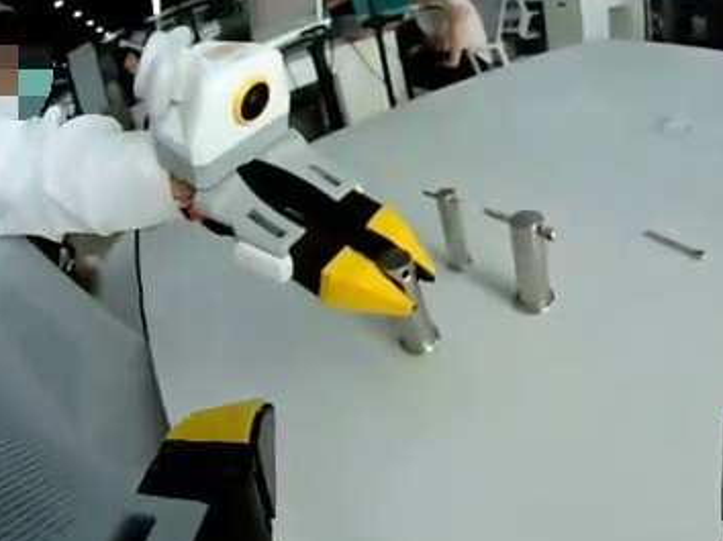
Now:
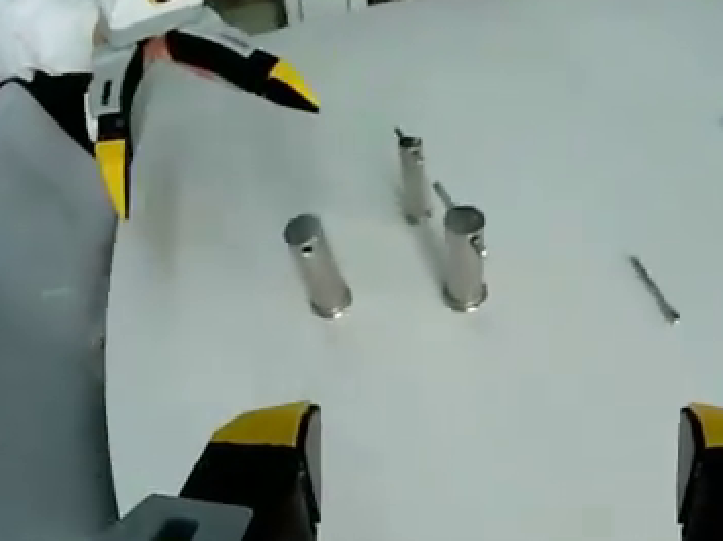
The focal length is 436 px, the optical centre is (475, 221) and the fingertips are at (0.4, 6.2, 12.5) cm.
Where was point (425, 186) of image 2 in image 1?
[466, 230]
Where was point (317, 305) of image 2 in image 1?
[410, 345]
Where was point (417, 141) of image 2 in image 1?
[450, 190]
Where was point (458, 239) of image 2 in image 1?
[525, 237]
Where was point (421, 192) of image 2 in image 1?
[462, 239]
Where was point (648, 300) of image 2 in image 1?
[675, 254]
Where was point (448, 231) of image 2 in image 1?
[515, 234]
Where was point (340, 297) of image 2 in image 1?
[429, 334]
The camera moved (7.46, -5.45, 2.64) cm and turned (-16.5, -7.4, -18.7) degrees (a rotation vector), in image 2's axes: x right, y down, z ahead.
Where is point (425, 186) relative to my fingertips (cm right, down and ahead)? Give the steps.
Same point in image 1: (466, 230)
Lens distortion: small
Corrected for the turn = (466, 230) rotated by (16.5, 7.4, 18.7) degrees = (541, 109)
Disparity in x = 541 − 425 = 116 px
Pixels from centre = 541 − 475 = 66 px
Depth = (focal length × move right − pixels from centre × move ahead) / disparity = (436 × 7.46 − 66 × 2.64) / 116 = (3252.56 − 174.24) / 116 = 3078.32 / 116 = 26.5 cm
Right of the camera = (x − centre x) × depth / focal length = (425 − 475) × 26.5 / 436 = -3.0 cm
Down from the camera = (y − centre y) × depth / focal length = (186 − 221) × 26.5 / 436 = -2.1 cm
Offset = (right, down, depth) − fingertips = (-3.0, -2.1, 26.5) − (0.4, 6.2, 12.5) = (-3.4, -8.3, 14.0) cm
Would the fingertips close on that exact spot? no
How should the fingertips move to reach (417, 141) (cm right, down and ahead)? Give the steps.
Same point in image 1: (450, 190)
Lens distortion: small
Corrected for the turn = (450, 190) rotated by (16.5, 7.4, 18.7) degrees = (539, 62)
Disparity in x = 539 − 417 = 122 px
Pixels from centre = 539 − 475 = 64 px
Depth = (focal length × move right − pixels from centre × move ahead) / disparity = (436 × 7.46 − 64 × 2.64) / 122 = (3252.56 − 168.96) / 122 = 3083.6 / 122 = 25.3 cm
Right of the camera = (x − centre x) × depth / focal length = (417 − 475) × 25.3 / 436 = -3.4 cm
Down from the camera = (y − centre y) × depth / focal length = (141 − 221) × 25.3 / 436 = -4.6 cm
Offset = (right, down, depth) − fingertips = (-3.4, -4.6, 25.3) − (0.4, 6.2, 12.5) = (-3.8, -10.8, 12.8) cm
Would the fingertips close on that exact spot? no
